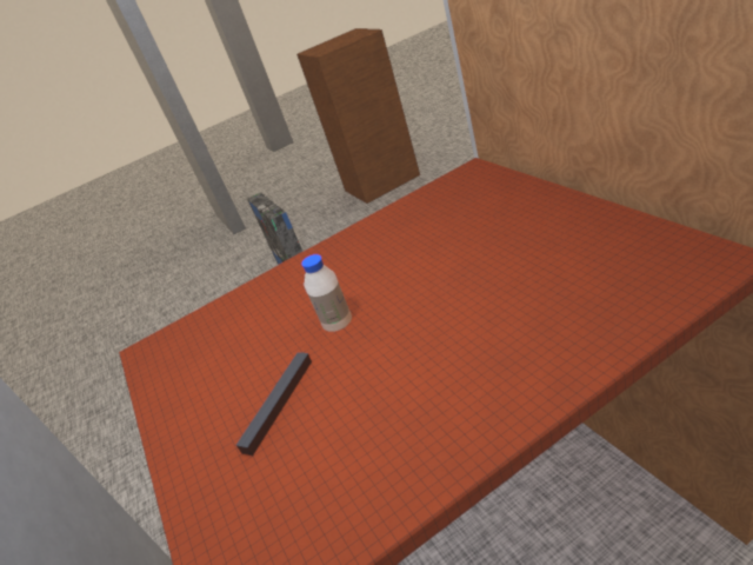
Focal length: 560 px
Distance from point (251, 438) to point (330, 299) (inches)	9.3
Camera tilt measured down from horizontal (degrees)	33
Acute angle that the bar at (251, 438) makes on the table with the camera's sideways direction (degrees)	67
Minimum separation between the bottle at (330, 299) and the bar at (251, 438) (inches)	2.6
